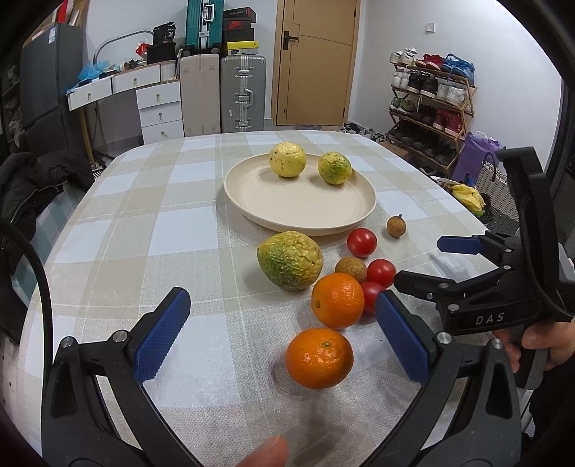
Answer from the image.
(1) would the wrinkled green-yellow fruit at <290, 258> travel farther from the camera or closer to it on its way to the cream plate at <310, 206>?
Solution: farther
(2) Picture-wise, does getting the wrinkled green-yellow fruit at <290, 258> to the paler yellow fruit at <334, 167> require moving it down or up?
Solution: up
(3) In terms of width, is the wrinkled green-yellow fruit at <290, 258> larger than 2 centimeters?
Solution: yes
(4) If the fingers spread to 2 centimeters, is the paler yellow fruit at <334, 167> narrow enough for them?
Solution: no
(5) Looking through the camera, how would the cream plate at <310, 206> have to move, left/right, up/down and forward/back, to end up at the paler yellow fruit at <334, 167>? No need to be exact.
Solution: right by 4 centimeters, then up by 6 centimeters, then forward by 2 centimeters
